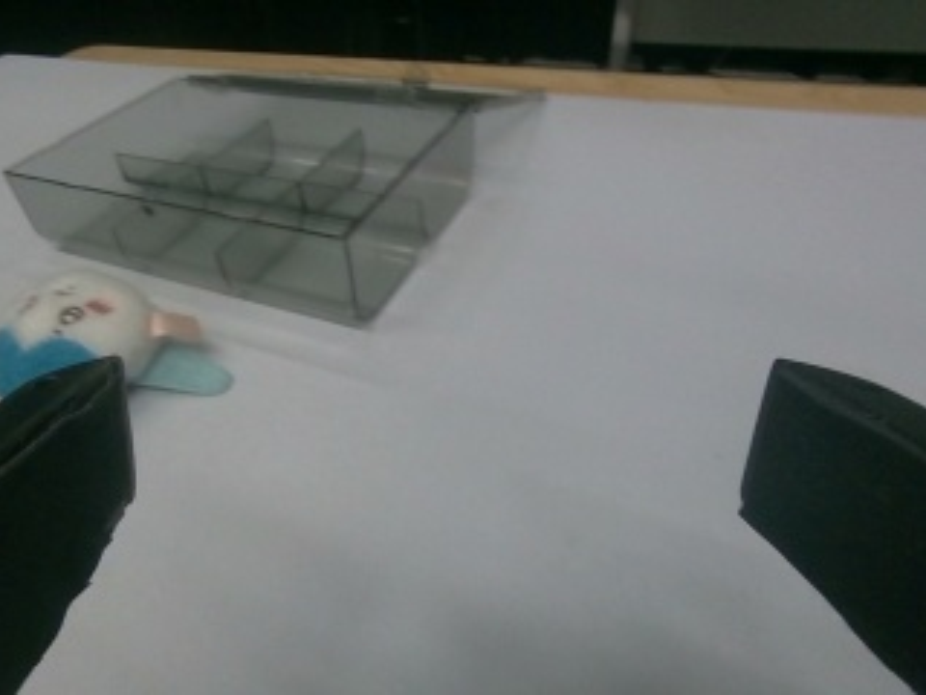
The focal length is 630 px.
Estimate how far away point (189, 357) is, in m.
0.234
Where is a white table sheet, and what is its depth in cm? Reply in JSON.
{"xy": [429, 519], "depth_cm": 18.0}
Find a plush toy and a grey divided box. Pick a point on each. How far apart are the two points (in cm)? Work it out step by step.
Plush toy: at (85, 319), depth ≈ 21.7 cm
Grey divided box: at (264, 189), depth ≈ 31.9 cm
Offset across the image ≈ 8.3 cm
Depth offset = 31.9 - 21.7 = 10.2 cm
Total distance = sqrt(offset across the image^2 + depth offset^2) = sqrt(8.3^2 + 10.2^2) = 13.2 cm
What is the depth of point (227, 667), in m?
0.154
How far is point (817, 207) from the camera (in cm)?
27.7
